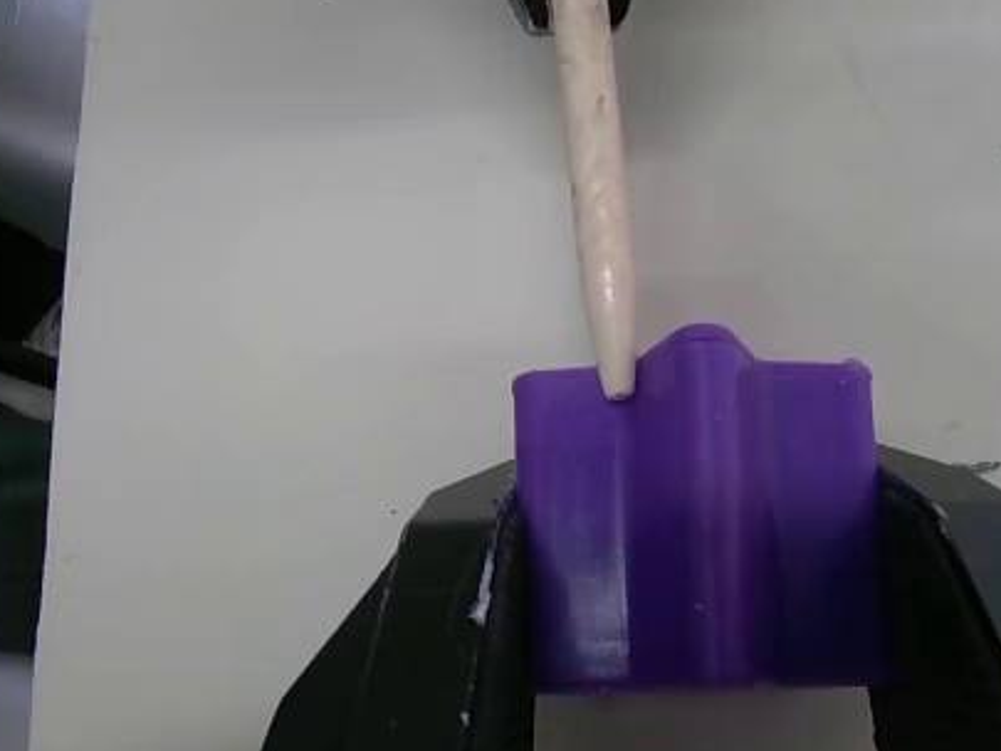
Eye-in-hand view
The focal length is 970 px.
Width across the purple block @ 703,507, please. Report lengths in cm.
Maybe 3.0 cm.
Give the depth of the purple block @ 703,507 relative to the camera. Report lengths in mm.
I'd say 78 mm.
